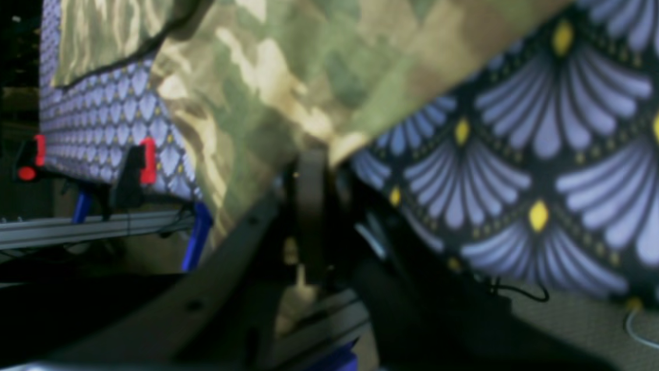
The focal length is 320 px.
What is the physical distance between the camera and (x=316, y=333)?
0.292 meters

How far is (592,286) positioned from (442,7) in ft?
0.260

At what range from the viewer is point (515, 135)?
82 mm

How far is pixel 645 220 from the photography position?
2.57 inches

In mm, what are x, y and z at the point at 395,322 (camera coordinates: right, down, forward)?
(13, 27, 61)

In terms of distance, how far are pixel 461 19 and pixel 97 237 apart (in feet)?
3.445

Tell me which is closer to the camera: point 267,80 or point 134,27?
point 267,80

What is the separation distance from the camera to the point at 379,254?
79 mm

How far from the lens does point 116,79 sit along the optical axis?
299 millimetres

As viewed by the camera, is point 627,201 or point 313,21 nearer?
point 627,201

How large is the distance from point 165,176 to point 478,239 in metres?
0.209

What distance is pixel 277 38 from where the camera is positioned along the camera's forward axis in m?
0.129

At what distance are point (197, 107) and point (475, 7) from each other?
0.143 metres

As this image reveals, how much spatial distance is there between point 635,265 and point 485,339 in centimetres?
4.2

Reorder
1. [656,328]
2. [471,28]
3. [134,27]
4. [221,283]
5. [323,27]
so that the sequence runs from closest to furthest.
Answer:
[221,283] → [471,28] → [323,27] → [134,27] → [656,328]

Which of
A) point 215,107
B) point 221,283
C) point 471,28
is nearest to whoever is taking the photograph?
point 221,283

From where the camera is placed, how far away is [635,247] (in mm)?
66

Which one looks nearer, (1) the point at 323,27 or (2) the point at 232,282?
(2) the point at 232,282

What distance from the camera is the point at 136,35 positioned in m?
0.240

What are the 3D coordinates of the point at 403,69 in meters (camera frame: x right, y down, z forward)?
(0.022, -0.035, 0.098)

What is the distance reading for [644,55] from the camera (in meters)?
0.066

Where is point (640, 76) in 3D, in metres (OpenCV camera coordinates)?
(0.064, -0.022, 0.066)
